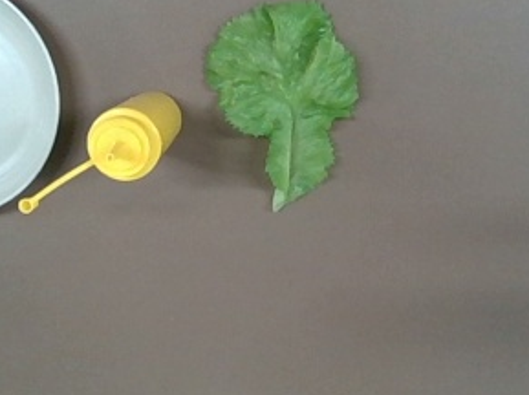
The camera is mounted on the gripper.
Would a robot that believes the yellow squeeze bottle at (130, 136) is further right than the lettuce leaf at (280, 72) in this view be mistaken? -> Yes.
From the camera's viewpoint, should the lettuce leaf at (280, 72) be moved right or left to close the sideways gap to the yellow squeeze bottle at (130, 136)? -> Left.
